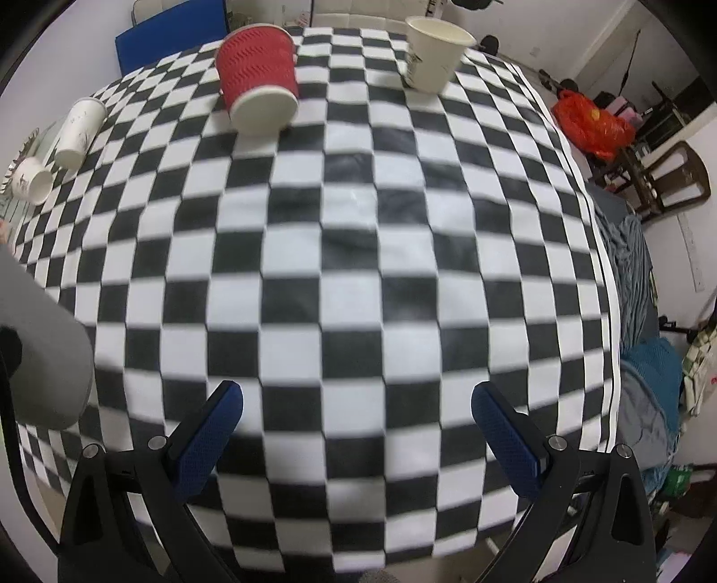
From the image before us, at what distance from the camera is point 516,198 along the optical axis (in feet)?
0.750

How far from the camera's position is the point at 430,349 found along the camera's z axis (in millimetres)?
194

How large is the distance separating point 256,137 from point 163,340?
0.195m

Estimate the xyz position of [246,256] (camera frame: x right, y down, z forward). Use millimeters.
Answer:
(-82, -36, 193)

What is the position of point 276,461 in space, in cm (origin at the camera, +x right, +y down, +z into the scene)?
(-5.7, 11.2, 16.9)

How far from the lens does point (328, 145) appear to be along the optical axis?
0.710 feet

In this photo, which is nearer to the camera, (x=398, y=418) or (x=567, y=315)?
(x=398, y=418)

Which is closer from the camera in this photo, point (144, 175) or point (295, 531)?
point (295, 531)

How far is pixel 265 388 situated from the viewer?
0.179m

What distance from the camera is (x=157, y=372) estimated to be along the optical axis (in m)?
0.170

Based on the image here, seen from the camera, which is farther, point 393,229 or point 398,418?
point 393,229

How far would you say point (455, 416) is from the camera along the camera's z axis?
0.188 metres

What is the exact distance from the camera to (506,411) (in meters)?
0.084

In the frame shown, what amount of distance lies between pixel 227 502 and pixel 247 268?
18.4cm

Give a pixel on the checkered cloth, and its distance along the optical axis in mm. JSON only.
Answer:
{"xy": [359, 251], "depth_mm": 201}

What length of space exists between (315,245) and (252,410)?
0.416 ft

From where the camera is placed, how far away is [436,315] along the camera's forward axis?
19.9cm

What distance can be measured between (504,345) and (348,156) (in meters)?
0.206
